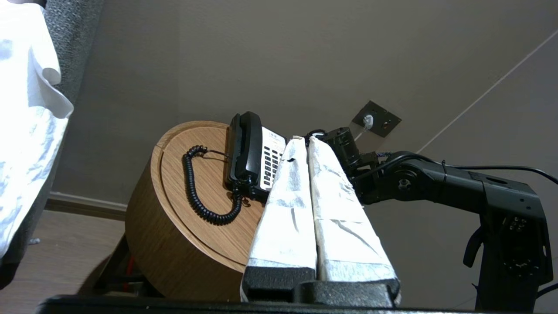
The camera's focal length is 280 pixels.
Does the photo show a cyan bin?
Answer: no
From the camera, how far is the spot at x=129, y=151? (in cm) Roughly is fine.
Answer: 85 cm
